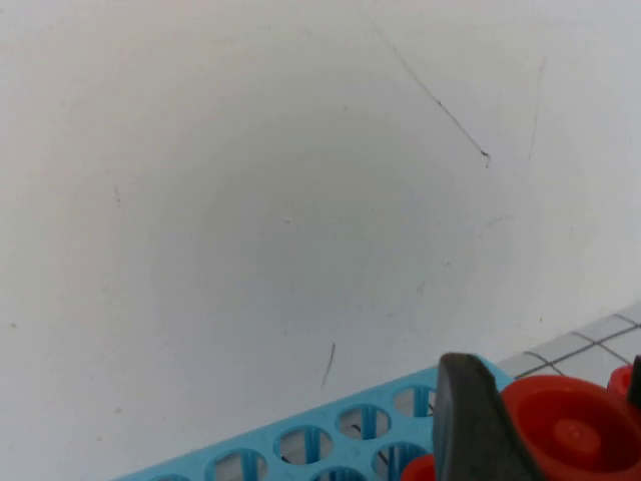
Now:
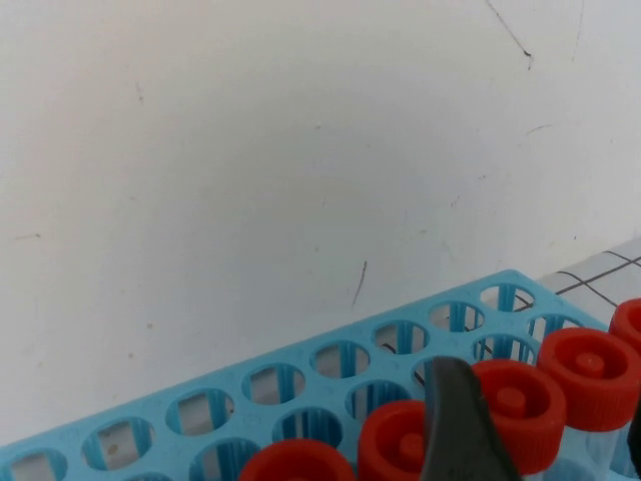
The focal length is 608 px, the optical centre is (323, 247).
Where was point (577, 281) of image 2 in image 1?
[542, 362]
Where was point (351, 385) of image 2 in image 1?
[312, 471]
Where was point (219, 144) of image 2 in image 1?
[193, 237]
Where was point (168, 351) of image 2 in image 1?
[137, 434]
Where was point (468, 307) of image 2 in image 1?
[430, 391]
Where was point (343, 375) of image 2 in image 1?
[307, 460]
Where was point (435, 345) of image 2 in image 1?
[396, 430]
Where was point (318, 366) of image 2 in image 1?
[284, 450]
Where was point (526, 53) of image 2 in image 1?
[483, 153]
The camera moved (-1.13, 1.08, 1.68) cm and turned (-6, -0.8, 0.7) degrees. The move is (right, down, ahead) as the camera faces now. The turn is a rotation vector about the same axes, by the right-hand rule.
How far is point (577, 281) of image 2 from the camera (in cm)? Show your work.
Same point in image 1: (542, 362)
Lens distortion: small
Without the rotation = (542, 362) rotated by (6, 0.8, -0.7) degrees = (550, 295)
Parallax in x = 550 - 577 = -27 px
Pixels from centre = 550 - 323 = 227 px
Depth = (focal length * move right - pixels from centre * move ahead) / parallax = (608 * (-1.13) - 227 * 1.68) / (-27) = (-687.04 - 381.36) / (-27) = -1068.4 / (-27) = 39.6 cm
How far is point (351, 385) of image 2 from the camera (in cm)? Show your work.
Same point in image 1: (312, 471)
Lens distortion: small
Without the rotation = (312, 471) rotated by (6, 0.8, -0.7) degrees = (323, 401)
Parallax in x = 323 - 351 = -28 px
Pixels from centre = 323 - 323 = 0 px
Depth = (focal length * move right - pixels from centre * move ahead) / parallax = (608 * (-1.13) - 0 * 1.68) / (-28) = (-687.04 - 0) / (-28) = -687.04 / (-28) = 24.5 cm
